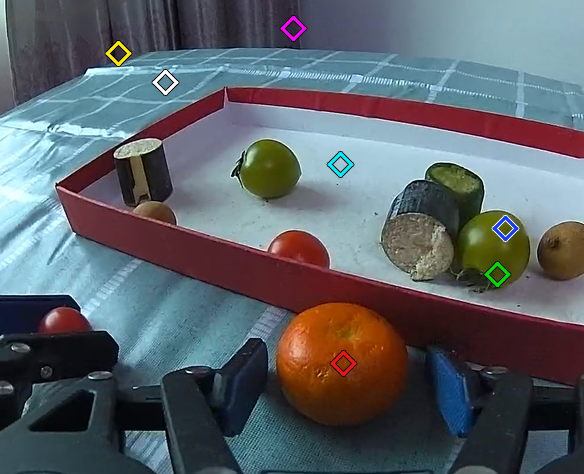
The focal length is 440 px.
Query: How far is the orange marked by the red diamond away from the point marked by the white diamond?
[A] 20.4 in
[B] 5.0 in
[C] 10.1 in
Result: A
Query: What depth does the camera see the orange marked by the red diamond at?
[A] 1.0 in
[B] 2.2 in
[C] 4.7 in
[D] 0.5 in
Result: C
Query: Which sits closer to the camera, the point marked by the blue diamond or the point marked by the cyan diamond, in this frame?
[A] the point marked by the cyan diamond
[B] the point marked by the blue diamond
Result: B
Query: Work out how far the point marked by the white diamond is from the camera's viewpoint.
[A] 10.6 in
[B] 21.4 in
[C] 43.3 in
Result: B
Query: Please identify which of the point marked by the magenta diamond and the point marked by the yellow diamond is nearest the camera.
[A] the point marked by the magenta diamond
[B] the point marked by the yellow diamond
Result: B
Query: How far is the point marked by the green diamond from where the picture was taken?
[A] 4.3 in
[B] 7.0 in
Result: B
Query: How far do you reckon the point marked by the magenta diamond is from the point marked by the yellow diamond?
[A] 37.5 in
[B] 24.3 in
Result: B
